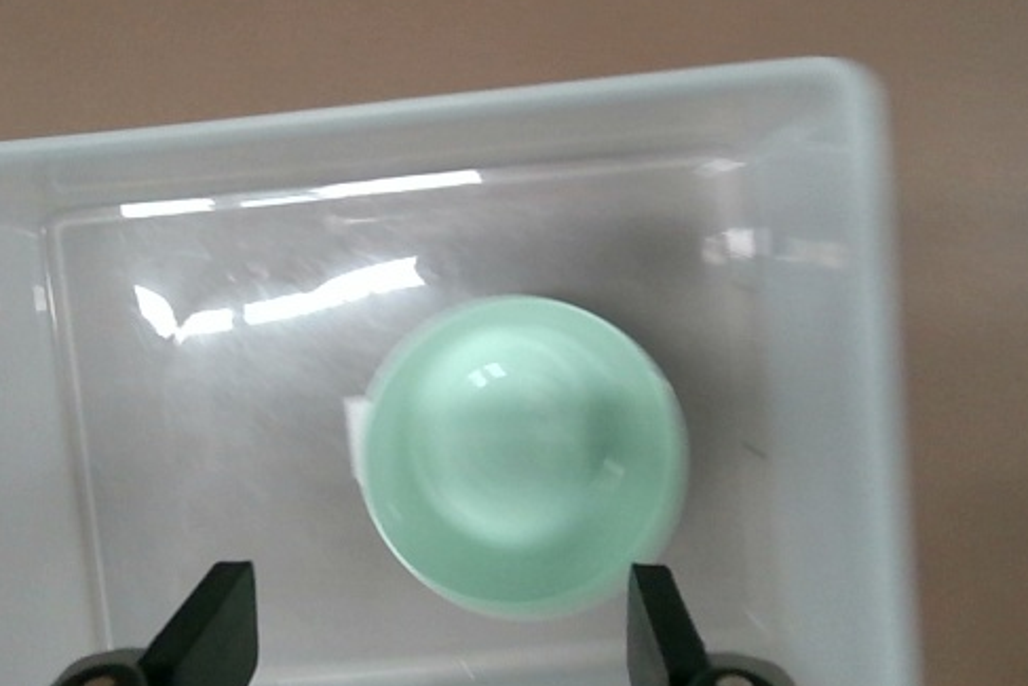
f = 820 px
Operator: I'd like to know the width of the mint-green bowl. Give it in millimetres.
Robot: 127
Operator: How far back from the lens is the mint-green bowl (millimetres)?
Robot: 356
